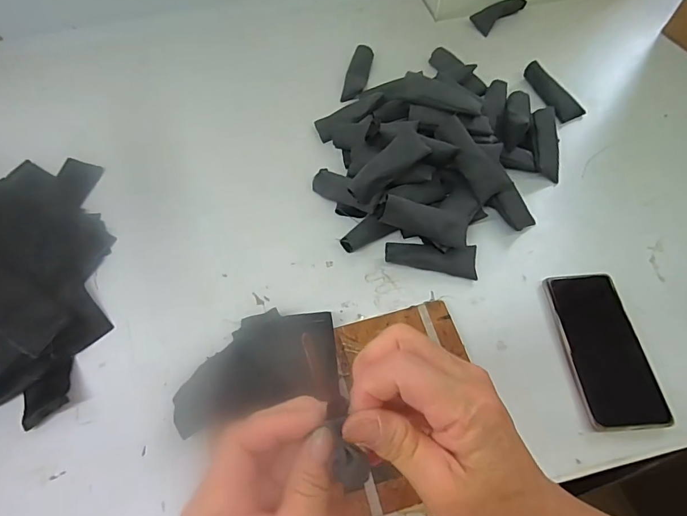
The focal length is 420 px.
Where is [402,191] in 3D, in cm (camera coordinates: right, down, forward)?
(7.0, -7.9, 50.6)

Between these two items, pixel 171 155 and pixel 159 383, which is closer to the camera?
pixel 159 383

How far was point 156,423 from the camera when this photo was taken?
419 millimetres

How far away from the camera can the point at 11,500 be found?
1.272 feet

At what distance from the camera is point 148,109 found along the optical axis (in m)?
0.65

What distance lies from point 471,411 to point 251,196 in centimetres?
45.2

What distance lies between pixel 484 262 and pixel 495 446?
0.35 metres

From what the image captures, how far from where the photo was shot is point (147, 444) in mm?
409

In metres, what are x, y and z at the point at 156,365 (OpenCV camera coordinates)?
(-0.204, 0.117, 0.452)

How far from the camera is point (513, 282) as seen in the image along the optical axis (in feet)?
1.63

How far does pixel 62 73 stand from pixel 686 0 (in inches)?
39.71

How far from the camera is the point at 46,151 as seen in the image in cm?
61.5

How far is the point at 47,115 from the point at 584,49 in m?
0.87

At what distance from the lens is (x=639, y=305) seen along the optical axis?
475 millimetres

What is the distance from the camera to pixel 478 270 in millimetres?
498

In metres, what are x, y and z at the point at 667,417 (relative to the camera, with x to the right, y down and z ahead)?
(0.311, 0.153, 0.420)

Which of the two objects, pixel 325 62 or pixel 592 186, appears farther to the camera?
pixel 325 62

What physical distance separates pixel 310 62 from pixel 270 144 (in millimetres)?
179

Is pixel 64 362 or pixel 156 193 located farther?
pixel 156 193

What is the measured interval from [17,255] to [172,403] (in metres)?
0.26

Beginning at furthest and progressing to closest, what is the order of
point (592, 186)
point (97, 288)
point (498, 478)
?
point (592, 186), point (97, 288), point (498, 478)

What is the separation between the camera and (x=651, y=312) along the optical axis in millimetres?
478

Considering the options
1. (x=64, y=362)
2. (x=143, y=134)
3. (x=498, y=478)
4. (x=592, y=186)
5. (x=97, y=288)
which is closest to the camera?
(x=498, y=478)
